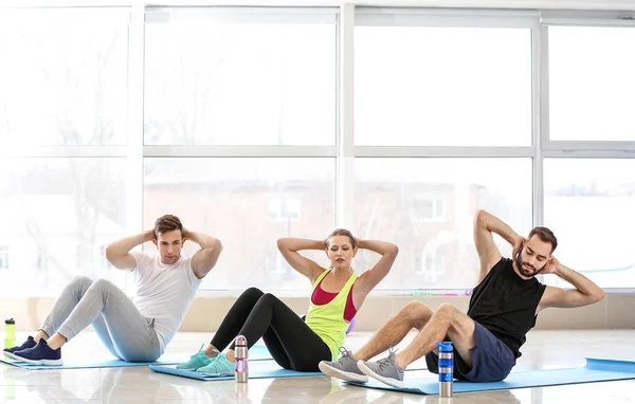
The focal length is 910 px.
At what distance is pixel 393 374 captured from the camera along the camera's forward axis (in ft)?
13.5

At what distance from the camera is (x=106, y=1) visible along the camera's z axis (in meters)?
7.77

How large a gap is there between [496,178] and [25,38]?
14.3 feet

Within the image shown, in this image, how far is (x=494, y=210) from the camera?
8.24m

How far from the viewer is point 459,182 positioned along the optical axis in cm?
820

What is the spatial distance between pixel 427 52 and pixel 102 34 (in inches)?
113

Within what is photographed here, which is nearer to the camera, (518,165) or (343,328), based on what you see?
(343,328)

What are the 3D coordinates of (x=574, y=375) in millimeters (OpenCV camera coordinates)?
(1392, 944, 4953)

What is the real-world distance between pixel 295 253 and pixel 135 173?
2.86 metres

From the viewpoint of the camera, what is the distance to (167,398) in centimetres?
402

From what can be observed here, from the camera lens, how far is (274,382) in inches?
178

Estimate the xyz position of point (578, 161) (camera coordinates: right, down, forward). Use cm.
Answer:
(239, -37, 835)

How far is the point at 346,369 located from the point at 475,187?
4274mm

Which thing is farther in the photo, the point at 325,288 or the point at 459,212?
the point at 459,212

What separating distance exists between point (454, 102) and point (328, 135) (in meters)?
1.18

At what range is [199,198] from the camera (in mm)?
8000

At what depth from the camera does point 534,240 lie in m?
4.38

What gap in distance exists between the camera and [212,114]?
799 cm

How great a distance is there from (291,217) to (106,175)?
65.4 inches

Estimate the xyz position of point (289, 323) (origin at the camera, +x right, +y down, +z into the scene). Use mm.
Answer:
(-142, 615, 4633)

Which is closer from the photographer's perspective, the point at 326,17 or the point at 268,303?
the point at 268,303
